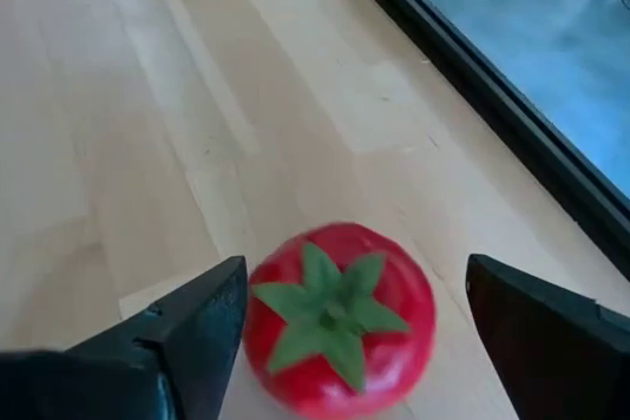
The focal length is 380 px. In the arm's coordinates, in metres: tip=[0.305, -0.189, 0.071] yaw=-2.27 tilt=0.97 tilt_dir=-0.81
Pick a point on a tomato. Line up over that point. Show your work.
Tomato: pixel (335, 312)
Spot straight below the gripper: (343, 292)
Gap right in the picture ≈ -0.003 m
Gap up in the picture ≈ -0.007 m
Picture right, in the arm's axes = (cos(yaw), sin(yaw)) = (cos(-2.27), sin(-2.27)) = (-0.644, -0.765)
Picture up, in the arm's axes = (-sin(yaw), cos(yaw)) = (0.765, -0.644)
Move = gap right × picture right + gap up × picture up = -0.003 × (-0.644, -0.765) + (-0.007) × (0.765, -0.644) = (-0.003, 0.007) m
Target = tip + move = (0.305, -0.189) + (-0.003, 0.007) = (0.302, -0.182) m
Distance to move = √((-0.003)² + 0.007²) = 0.008 m
Lined up to begin with (within 0.02 m)? 0.008 < 0.02, so yes
